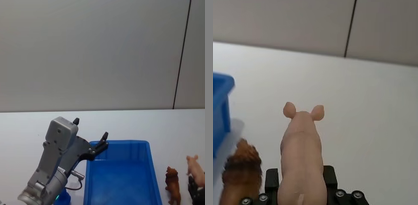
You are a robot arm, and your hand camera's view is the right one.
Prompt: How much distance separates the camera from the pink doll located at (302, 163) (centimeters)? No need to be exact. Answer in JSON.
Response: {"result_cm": 15}

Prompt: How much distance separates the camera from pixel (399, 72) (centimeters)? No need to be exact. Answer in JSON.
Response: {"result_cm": 52}

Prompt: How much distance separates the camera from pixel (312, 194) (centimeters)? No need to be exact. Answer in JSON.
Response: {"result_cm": 14}

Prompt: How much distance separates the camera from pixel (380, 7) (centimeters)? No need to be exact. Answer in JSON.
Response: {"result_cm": 49}

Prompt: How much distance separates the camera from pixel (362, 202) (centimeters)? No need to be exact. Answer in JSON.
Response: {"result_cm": 14}

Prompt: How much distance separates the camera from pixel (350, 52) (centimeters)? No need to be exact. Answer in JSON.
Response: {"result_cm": 55}

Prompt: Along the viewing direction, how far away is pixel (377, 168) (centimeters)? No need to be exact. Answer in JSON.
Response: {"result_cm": 31}

